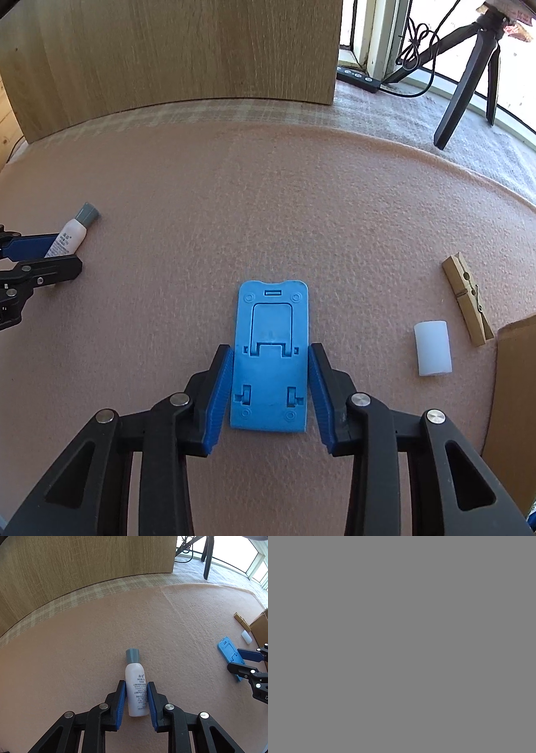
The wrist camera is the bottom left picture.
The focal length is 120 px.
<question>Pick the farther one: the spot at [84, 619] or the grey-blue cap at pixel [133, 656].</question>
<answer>The spot at [84, 619] is farther.</answer>
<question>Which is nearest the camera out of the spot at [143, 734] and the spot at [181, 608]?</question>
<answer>The nearer one is the spot at [143, 734].</answer>
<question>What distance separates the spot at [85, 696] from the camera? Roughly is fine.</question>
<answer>The spot at [85, 696] sits about 12cm away.</answer>
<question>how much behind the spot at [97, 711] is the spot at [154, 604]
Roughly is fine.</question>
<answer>The gap is 11cm.</answer>
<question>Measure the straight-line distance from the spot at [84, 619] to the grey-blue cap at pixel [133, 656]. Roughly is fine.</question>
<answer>The distance is about 10cm.</answer>
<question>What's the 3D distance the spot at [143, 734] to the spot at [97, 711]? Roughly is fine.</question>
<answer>roughly 7cm</answer>
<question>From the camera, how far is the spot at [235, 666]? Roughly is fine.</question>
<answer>The depth is 12cm.</answer>
